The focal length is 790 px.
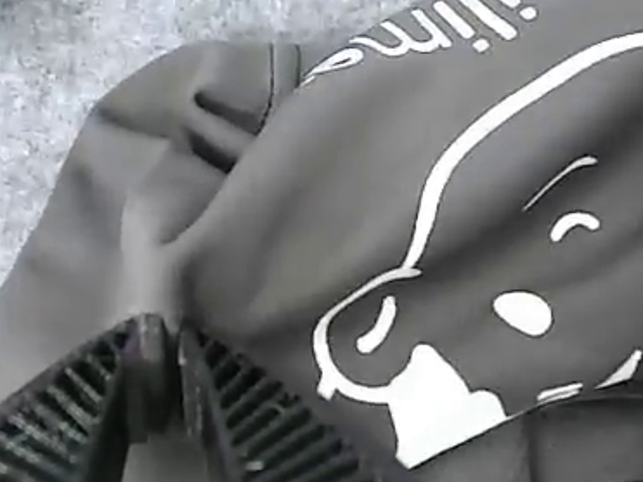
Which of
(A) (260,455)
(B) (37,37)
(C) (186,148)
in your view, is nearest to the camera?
(A) (260,455)

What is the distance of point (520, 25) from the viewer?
16.3 centimetres

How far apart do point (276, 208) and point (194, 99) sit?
38mm

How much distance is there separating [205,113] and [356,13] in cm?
5.1

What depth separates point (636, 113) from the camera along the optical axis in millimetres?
161

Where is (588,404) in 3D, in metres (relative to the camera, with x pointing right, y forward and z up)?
(0.056, 0.180, -0.034)

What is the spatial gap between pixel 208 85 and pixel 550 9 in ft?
0.232

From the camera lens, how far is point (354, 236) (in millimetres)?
153

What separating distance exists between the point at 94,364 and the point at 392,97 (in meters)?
0.078

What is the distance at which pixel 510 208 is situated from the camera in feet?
0.514

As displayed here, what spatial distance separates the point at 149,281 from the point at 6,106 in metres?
0.082

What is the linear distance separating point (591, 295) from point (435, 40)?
0.059 m

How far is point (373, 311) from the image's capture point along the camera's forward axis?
159 mm

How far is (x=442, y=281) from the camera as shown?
0.528ft

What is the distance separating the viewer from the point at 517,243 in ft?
0.535

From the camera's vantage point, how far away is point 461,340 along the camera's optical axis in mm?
162

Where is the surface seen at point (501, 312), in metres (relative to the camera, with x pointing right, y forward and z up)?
(0.035, 0.164, -0.014)

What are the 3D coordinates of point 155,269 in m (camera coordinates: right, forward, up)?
(-0.030, 0.143, -0.005)

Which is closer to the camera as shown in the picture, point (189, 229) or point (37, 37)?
point (189, 229)

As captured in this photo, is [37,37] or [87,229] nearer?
[87,229]

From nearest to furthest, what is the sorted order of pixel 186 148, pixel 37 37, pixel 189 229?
pixel 189 229, pixel 186 148, pixel 37 37

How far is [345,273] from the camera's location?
0.153 m

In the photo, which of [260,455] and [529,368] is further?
[529,368]
